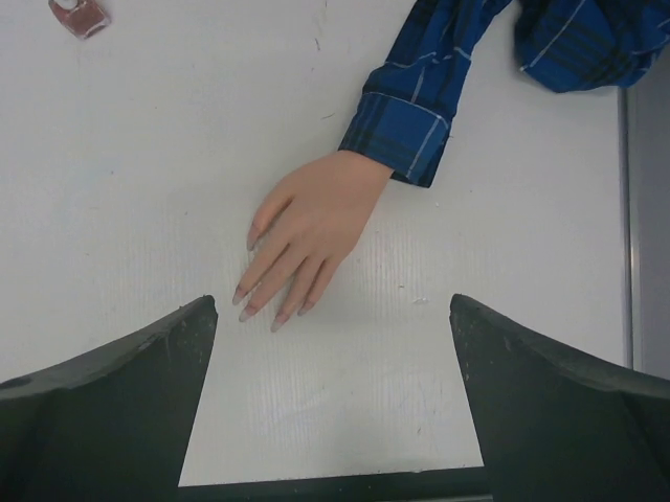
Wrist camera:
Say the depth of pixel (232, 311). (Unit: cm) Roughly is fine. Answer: About 38 cm from the camera.
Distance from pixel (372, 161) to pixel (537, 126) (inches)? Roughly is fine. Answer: 7 in or so.
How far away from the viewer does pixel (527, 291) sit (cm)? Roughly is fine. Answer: Approximately 39 cm.
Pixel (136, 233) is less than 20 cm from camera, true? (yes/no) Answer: No
